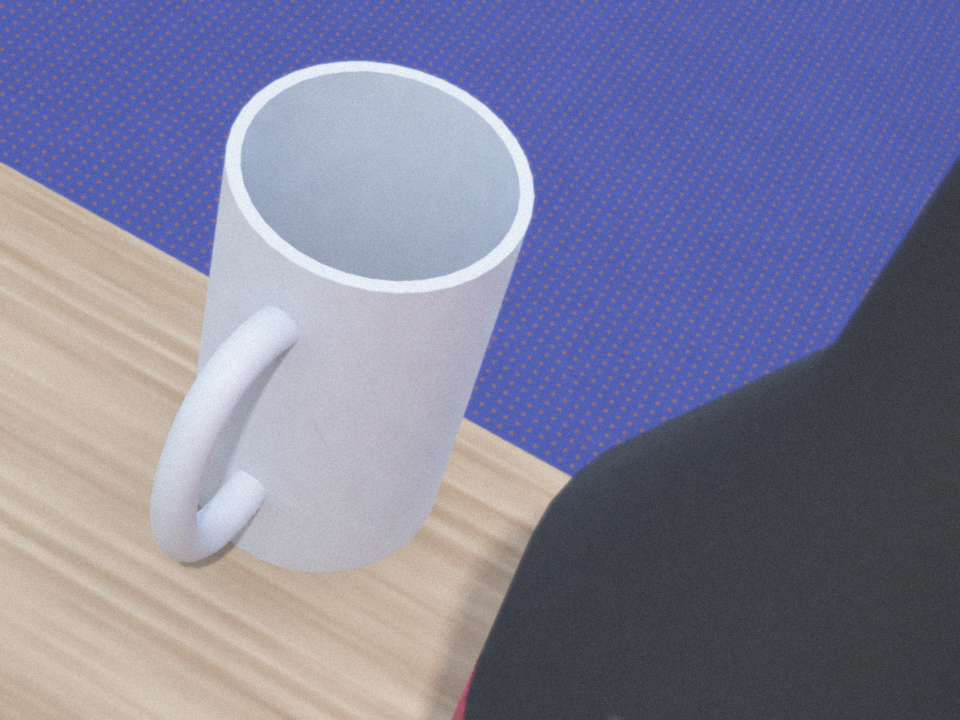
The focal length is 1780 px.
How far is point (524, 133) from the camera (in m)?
1.757
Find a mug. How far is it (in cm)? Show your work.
Location: (331, 336)
Endpoints: (207, 295), (483, 355)
Size in the image = sqrt((483 - 207)**2 + (355 - 295)**2) = 282 px
Actual size ~ 6.3 cm
Depth = focal length * actual size / size in the image = 1780 * 6.3 / 282 = 39.8 cm
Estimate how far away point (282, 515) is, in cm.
42.7
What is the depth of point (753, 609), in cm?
20.0
